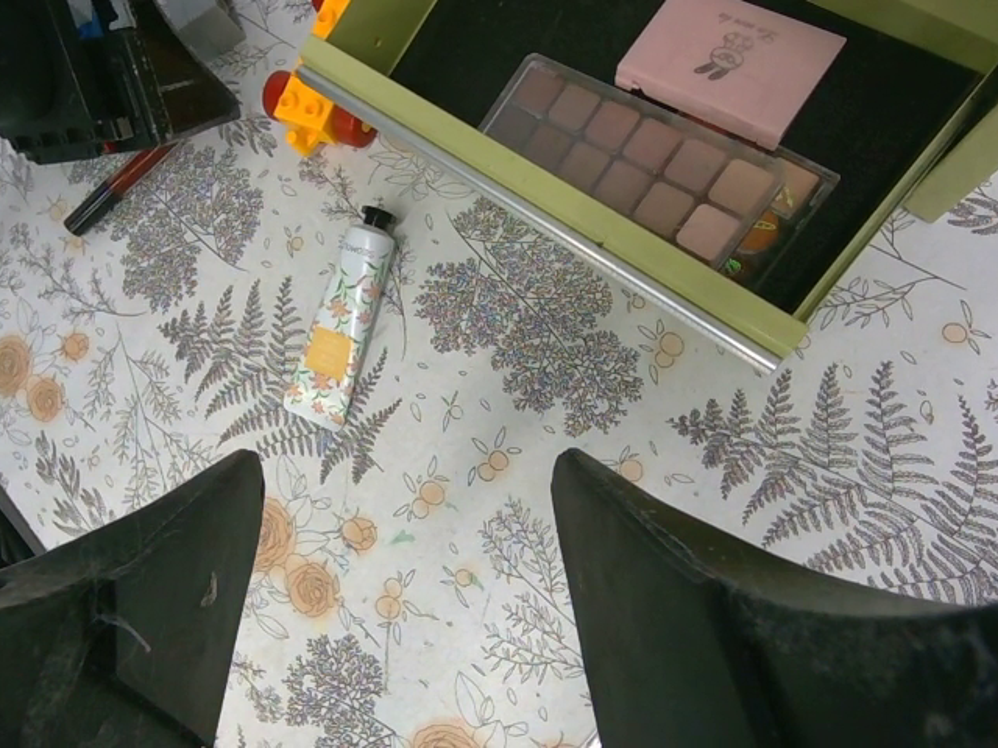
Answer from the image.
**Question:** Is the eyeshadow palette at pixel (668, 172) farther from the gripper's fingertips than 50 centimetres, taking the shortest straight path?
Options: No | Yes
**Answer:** No

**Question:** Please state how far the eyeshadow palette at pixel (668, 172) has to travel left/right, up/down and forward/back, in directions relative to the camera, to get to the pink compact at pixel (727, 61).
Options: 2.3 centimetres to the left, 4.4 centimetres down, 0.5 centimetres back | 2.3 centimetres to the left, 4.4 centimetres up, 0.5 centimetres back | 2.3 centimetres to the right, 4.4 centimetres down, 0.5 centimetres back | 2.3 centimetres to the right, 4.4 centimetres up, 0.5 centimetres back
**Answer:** 2.3 centimetres to the right, 4.4 centimetres up, 0.5 centimetres back

